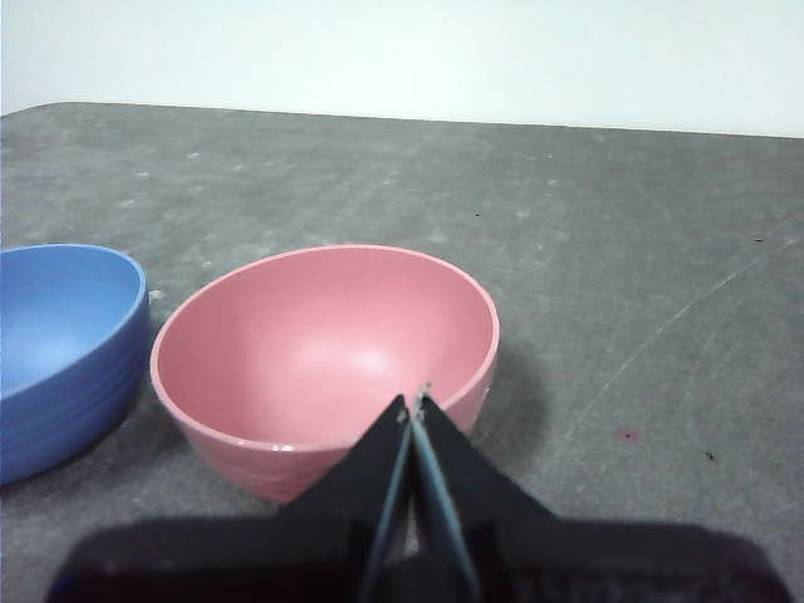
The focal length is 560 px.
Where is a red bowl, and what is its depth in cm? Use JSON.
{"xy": [319, 357], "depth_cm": 31.9}
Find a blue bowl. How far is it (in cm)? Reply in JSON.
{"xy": [63, 347], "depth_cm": 33.4}
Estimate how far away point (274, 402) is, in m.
0.30
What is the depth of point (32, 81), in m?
0.93
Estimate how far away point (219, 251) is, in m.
0.47
